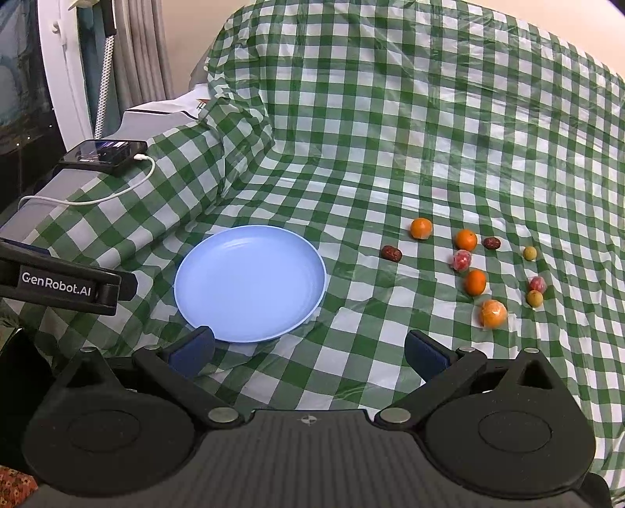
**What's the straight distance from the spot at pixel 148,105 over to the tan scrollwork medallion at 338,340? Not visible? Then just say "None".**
None

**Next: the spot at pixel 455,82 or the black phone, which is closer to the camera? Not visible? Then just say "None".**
The black phone.

